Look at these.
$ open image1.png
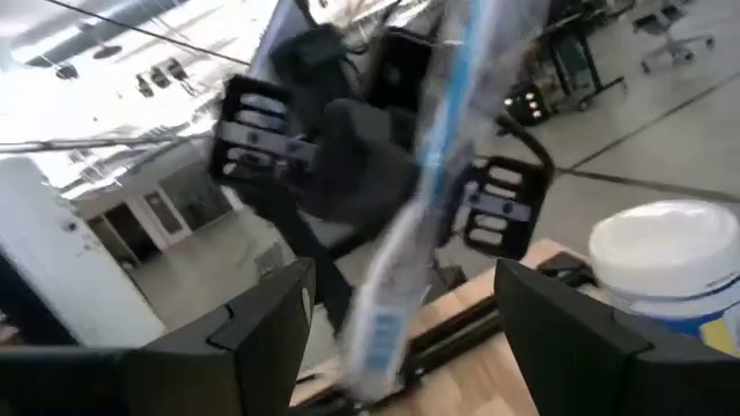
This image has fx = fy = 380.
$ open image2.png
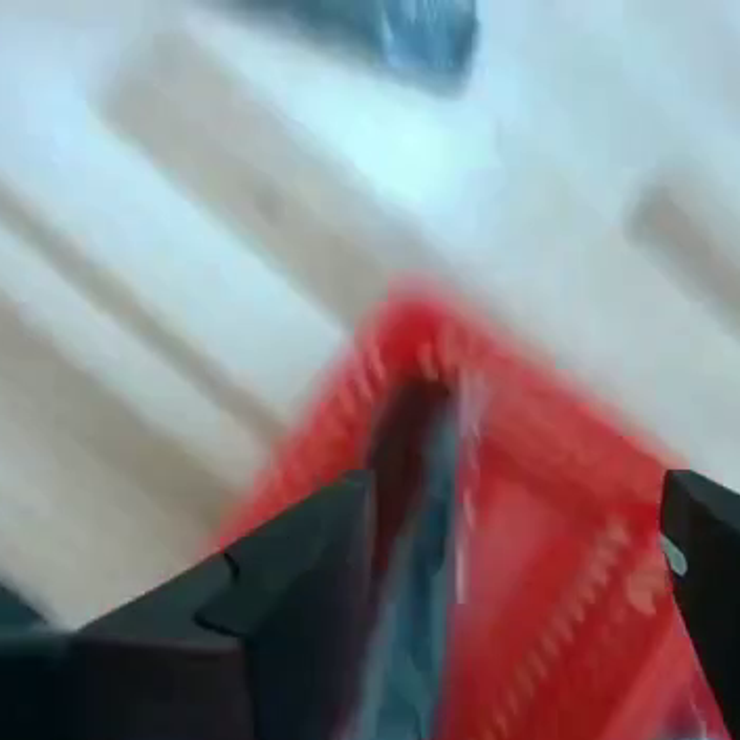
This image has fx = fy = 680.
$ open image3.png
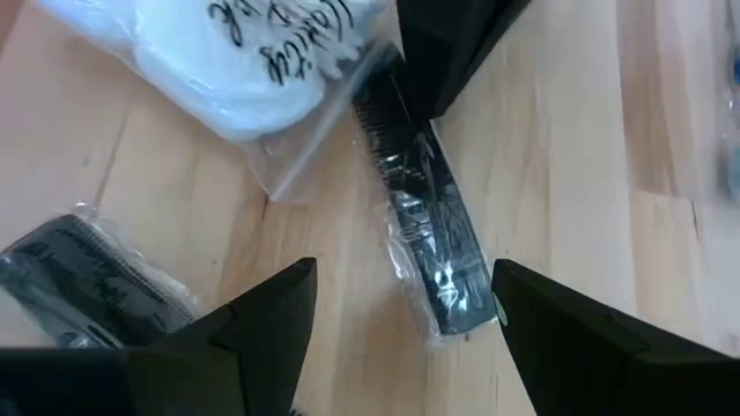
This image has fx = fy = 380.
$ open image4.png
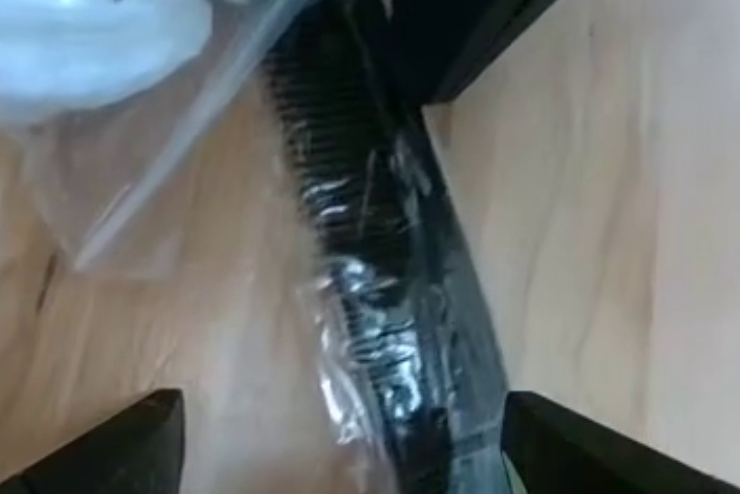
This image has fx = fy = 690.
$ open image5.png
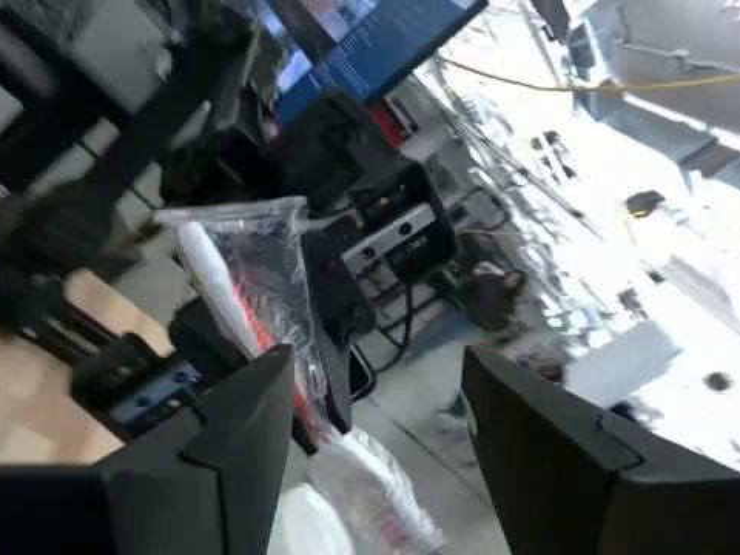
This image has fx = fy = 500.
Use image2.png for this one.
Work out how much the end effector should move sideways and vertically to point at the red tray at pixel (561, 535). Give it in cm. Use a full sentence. The horizontal and vertical correction to target the red tray at pixel (561, 535) is 2.5 cm to the right and 7.5 cm down.
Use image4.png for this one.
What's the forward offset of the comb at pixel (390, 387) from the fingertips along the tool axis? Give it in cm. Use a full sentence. The approach depth from the fingertips to the comb at pixel (390, 387) is about 1.6 cm.
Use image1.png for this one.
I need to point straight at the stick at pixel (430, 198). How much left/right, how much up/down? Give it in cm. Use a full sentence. Lining up the fingers on the stick at pixel (430, 198) means moving them 1.0 cm to the right and 1.4 cm up.
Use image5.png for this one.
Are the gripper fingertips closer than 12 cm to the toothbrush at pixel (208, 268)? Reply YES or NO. YES
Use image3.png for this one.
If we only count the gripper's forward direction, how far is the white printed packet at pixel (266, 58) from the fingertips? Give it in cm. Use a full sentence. Ignoring sideways offset, the white printed packet at pixel (266, 58) is ahead of the fingertips along the approach axis by 4.2 cm.
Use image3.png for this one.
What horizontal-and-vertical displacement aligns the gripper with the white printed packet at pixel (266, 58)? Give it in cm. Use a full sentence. To aim the arm at the white printed packet at pixel (266, 58), jog it 4.6 cm to the left and 5.9 cm up.
